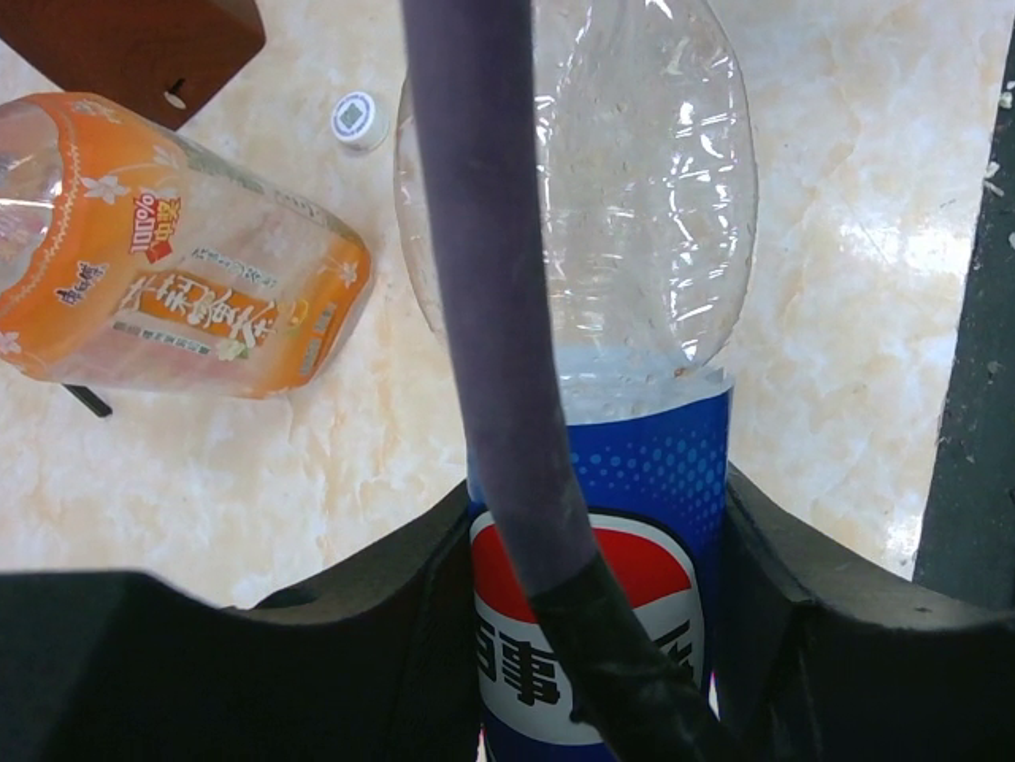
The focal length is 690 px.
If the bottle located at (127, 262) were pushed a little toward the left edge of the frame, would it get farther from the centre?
yes
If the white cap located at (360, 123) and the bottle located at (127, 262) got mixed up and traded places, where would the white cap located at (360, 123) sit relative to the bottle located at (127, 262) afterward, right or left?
left
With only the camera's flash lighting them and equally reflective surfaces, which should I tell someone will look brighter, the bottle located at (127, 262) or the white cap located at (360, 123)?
the bottle
